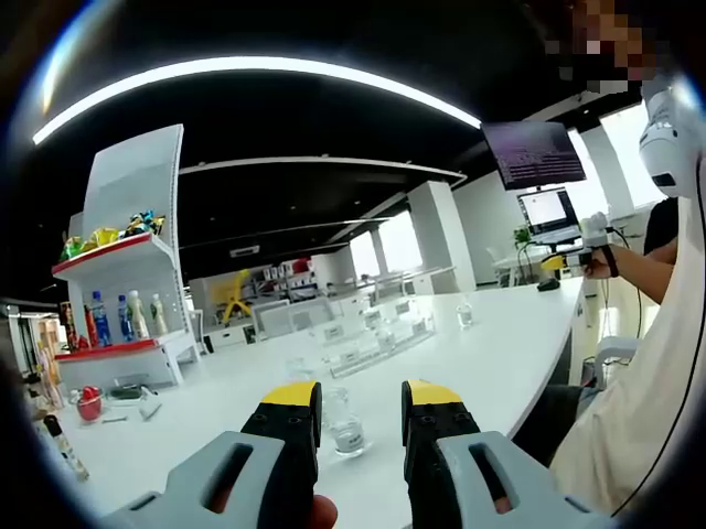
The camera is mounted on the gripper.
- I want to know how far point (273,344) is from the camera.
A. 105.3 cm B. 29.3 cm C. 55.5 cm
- A
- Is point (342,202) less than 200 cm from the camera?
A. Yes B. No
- B
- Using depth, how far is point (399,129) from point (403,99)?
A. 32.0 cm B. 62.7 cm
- B
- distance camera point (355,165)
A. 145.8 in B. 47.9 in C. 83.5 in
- A
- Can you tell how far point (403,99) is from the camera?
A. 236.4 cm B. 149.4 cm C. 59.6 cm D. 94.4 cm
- A
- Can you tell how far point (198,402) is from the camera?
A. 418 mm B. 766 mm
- A
